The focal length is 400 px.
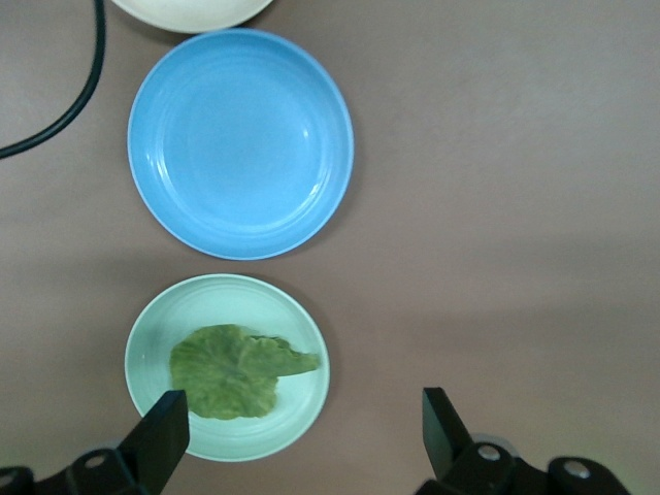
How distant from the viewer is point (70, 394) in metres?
0.421

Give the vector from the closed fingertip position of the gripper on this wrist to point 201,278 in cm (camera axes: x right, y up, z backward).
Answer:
(-11.0, 3.2, -20.4)

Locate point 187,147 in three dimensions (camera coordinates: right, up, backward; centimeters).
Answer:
(-13.4, 9.3, -36.7)

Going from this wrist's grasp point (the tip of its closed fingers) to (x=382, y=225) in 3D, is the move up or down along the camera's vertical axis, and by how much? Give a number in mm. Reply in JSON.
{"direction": "up", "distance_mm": 83}

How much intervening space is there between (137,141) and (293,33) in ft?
0.557

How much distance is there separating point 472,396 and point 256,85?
0.380 meters

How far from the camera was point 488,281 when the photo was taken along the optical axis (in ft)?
1.316

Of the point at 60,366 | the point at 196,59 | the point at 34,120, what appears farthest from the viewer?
the point at 60,366

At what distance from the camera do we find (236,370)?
398mm

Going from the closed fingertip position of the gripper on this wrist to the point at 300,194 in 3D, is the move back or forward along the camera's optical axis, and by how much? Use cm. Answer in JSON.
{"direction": "forward", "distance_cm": 21.1}

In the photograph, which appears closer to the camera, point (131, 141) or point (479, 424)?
point (131, 141)

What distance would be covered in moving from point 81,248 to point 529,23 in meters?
0.474

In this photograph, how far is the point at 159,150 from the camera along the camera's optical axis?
1.183 feet

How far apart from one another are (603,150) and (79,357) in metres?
0.564

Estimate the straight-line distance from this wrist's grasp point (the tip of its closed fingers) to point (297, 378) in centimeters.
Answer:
25.5

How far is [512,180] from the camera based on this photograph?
38.3cm

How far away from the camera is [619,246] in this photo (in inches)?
15.57

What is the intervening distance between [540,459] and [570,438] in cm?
4.0

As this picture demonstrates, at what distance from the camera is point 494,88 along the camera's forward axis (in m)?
0.368

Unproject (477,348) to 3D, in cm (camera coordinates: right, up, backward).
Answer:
(15.2, -10.3, -41.4)

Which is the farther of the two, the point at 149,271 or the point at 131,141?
the point at 149,271

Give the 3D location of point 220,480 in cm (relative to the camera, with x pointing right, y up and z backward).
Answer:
(-12.5, -25.7, -44.1)

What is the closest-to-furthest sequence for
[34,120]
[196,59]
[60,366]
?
[196,59] < [34,120] < [60,366]

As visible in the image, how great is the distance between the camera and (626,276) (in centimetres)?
40.1

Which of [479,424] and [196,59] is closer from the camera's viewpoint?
[196,59]

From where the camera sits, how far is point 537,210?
388mm

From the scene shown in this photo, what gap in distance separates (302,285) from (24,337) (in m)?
0.295
